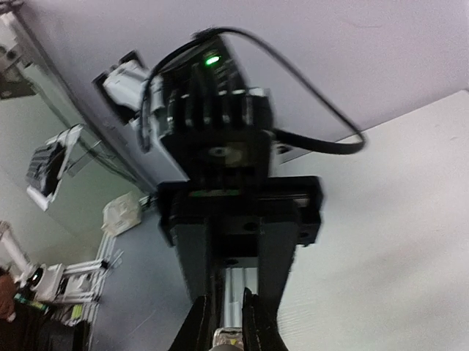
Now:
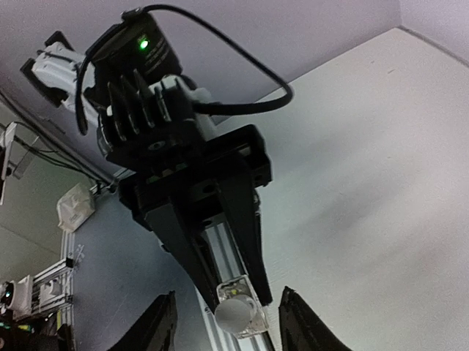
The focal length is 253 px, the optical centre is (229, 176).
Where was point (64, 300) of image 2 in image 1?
[91, 299]
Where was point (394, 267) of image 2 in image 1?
[418, 341]
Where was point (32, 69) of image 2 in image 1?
[104, 83]
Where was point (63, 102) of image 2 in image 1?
[130, 122]
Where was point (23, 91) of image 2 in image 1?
[92, 95]
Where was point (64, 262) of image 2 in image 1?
[99, 263]
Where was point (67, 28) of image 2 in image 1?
[145, 44]
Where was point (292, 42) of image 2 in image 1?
[363, 95]
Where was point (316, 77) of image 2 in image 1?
[380, 133]
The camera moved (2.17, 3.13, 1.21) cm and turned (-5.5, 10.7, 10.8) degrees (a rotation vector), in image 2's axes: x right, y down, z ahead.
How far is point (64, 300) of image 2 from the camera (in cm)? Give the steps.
In image 1: (91, 299)
Lens distortion: too large to triangulate
Depth: about 54.5 cm
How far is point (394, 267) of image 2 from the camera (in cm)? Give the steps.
In image 1: (418, 341)
Lens distortion: too large to triangulate
Depth: about 30.6 cm
